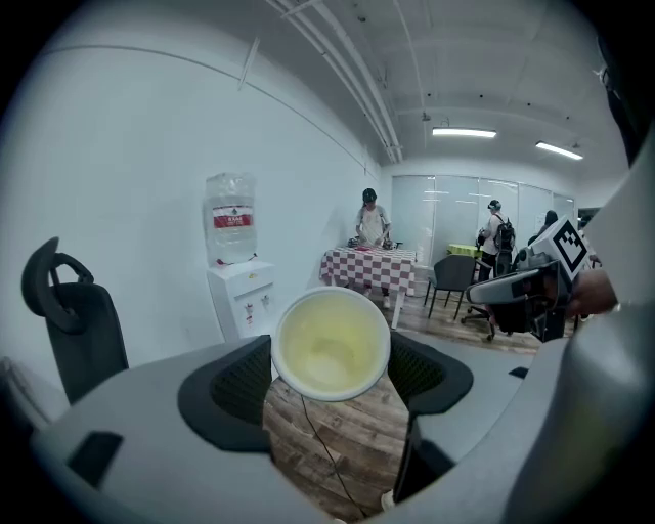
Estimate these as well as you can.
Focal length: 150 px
<question>Is the yellow paper cup near [330, 344] at less than 0.7 ft from the camera? (yes/no)</question>
<answer>Yes</answer>
<question>Estimate how far from the lens pixel [444, 160] is. I need it in feet.</question>
<answer>8.3 ft</answer>
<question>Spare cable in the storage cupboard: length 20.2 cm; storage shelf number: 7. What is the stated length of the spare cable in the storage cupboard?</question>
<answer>The stated length of the spare cable is 20.2 cm.</answer>
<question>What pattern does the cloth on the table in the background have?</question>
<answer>The cloth has a checkered pattern.</answer>
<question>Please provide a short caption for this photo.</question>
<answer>Wrist-camera view of a white-walled workspace</answer>
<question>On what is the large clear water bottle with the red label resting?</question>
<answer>On a white water dispenser</answer>
<question>Distance of pixel [259, 338] relative to pixel [444, 160] in feet?</question>
<answer>13.8 ft</answer>
